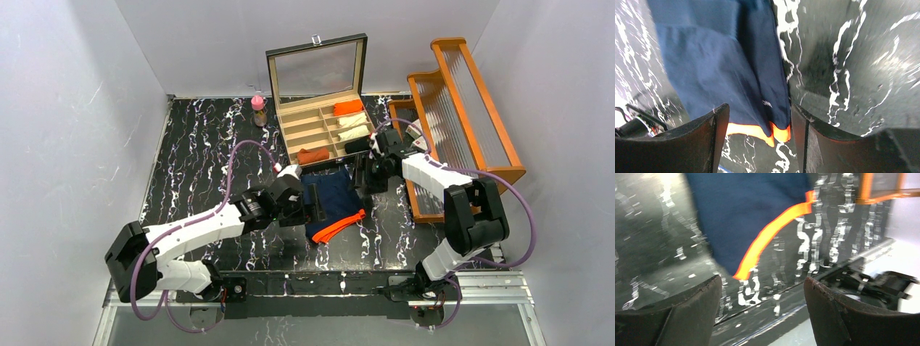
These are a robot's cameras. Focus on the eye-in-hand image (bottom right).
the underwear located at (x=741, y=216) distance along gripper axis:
10.2 centimeters
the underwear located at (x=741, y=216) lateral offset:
left 3.0 centimeters
